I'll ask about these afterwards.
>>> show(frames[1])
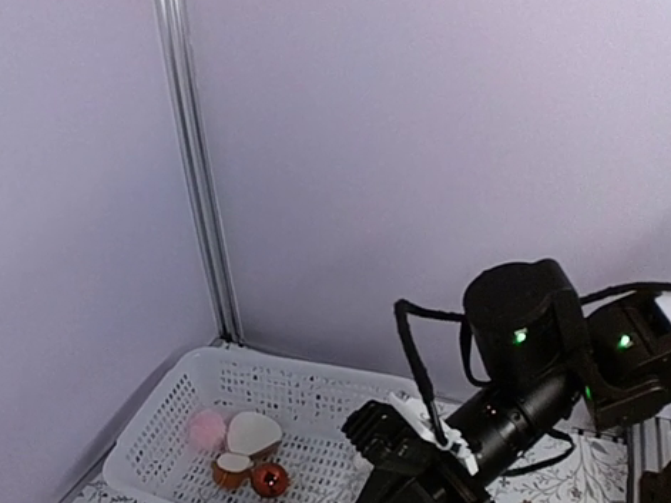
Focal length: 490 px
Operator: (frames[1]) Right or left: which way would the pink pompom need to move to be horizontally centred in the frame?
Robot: right
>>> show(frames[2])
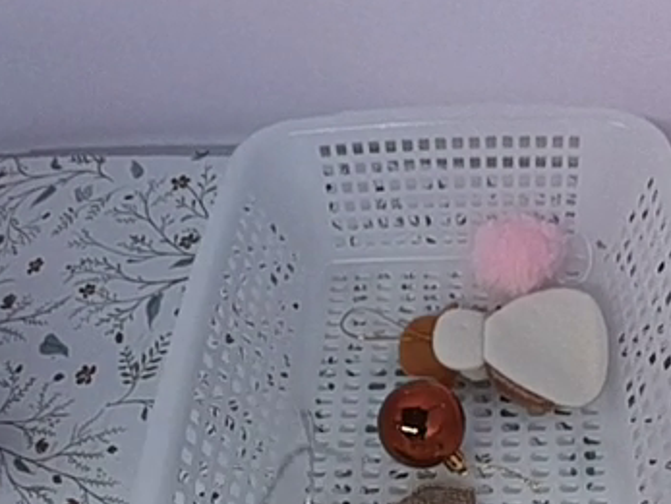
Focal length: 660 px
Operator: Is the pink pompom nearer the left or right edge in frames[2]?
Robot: right
